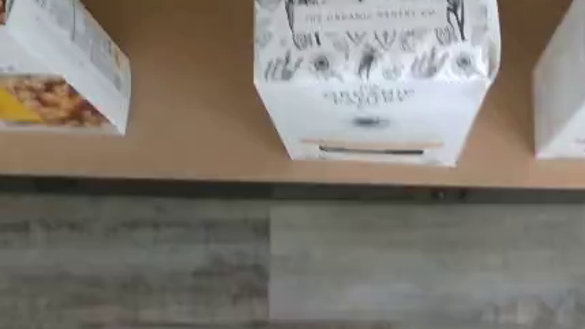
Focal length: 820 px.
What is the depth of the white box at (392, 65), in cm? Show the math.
Actual size ≈ 12.2 cm
Opposite edges: (255, 64), (498, 66)
Size in pixels = sqrt((498 - 255)^2 + (66 - 64)^2) = 243 px
Distance from the camera = focal length * actual size / size in pixels = 820 * 12.2 / 243 = 41.2 cm
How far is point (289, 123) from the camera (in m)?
0.496
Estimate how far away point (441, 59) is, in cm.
40.9
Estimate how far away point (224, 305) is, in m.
0.662
